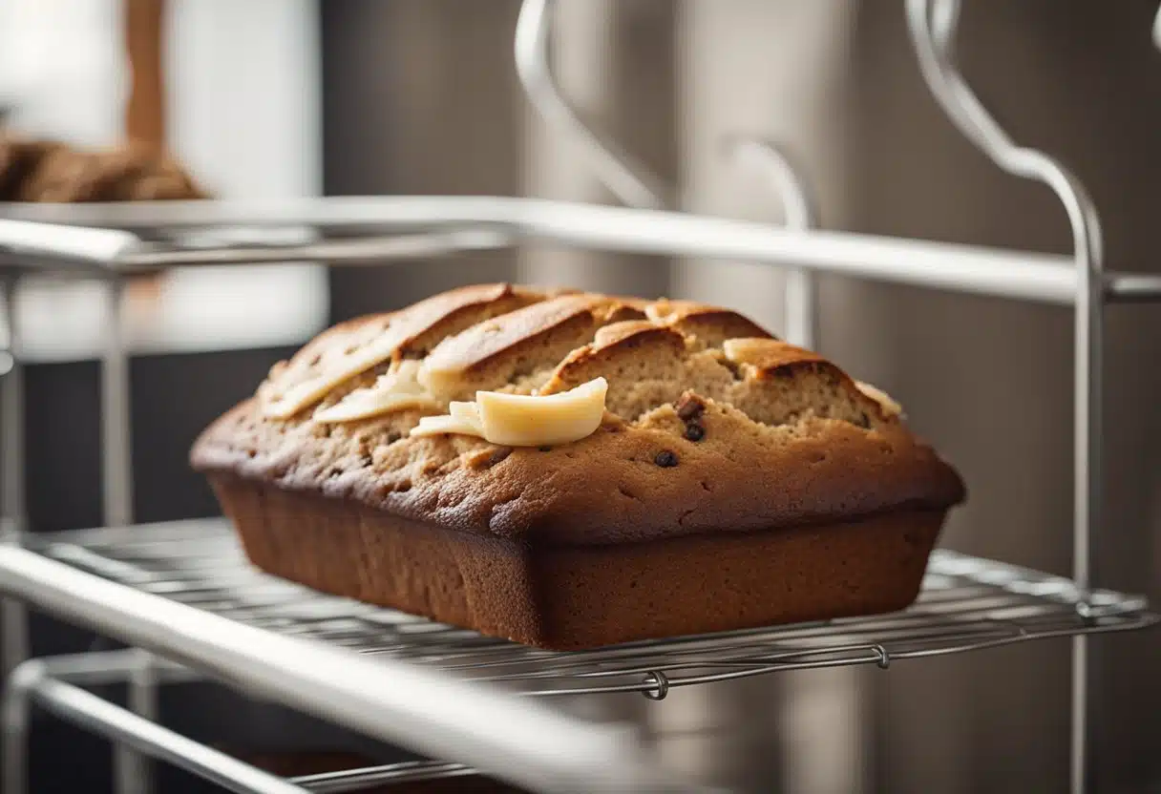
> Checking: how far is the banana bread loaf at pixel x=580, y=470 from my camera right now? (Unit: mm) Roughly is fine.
726 mm.
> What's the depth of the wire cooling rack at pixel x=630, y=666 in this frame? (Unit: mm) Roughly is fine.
720 mm.
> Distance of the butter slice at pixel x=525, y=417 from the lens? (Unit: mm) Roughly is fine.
732 mm.
